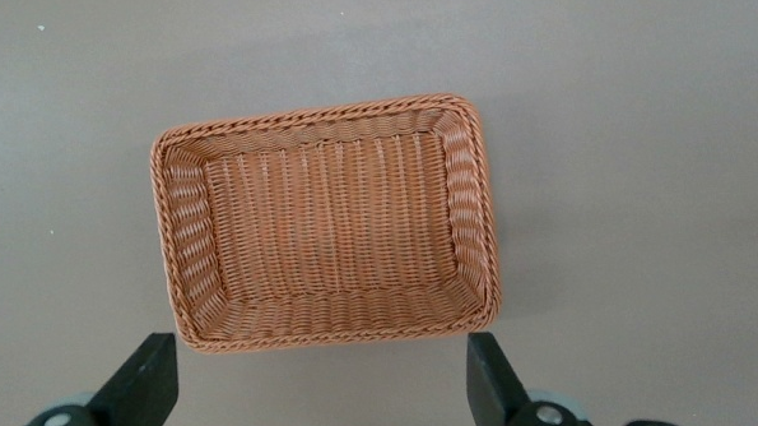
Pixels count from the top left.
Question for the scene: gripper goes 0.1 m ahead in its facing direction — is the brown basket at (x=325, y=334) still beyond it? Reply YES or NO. YES
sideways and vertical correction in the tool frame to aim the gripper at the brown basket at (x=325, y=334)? left 0.019 m, down 0.145 m
